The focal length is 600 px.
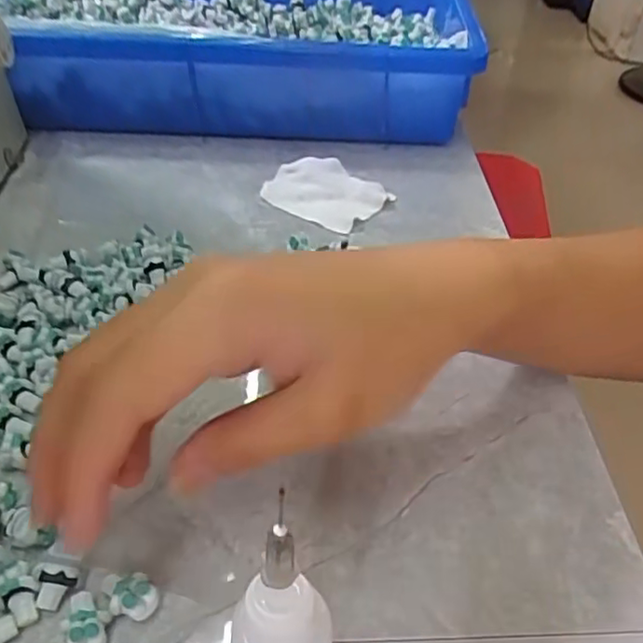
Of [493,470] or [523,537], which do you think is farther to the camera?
[493,470]

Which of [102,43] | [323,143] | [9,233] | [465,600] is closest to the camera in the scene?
[465,600]

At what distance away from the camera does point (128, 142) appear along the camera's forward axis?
0.430 m

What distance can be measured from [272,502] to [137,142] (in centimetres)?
30.3

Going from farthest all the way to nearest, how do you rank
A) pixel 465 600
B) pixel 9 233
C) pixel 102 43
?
pixel 102 43, pixel 9 233, pixel 465 600

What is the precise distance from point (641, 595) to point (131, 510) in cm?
17.5

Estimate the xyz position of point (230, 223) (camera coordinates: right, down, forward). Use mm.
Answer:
(-51, -53, 356)

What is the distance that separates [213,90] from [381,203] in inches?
5.32

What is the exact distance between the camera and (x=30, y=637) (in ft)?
0.570

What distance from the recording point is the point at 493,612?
179 millimetres

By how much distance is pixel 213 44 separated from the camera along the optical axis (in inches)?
15.19

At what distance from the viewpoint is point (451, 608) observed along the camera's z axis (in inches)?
7.10

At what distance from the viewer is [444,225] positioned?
0.362 meters

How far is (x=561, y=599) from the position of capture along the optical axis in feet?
0.597

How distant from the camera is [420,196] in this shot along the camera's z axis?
0.383 meters

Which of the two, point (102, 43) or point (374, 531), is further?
point (102, 43)

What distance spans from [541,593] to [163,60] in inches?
14.35

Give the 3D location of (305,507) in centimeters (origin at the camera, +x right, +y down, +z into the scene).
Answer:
(-0.6, 6.6, 20.7)

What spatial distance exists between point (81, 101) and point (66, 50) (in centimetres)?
3.4

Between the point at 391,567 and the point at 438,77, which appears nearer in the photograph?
the point at 391,567

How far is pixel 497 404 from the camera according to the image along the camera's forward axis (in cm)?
24.9

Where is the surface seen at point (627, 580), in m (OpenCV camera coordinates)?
(0.102, 0.086, 0.187)

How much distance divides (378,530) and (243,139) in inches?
12.35
